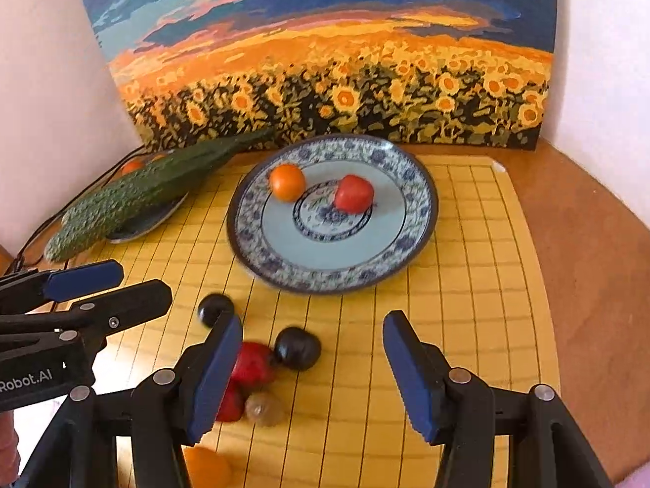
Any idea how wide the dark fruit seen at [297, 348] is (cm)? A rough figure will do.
3cm.
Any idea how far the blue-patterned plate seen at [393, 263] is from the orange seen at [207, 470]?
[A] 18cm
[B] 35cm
[A]
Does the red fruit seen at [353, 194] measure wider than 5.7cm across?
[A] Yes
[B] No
[B]
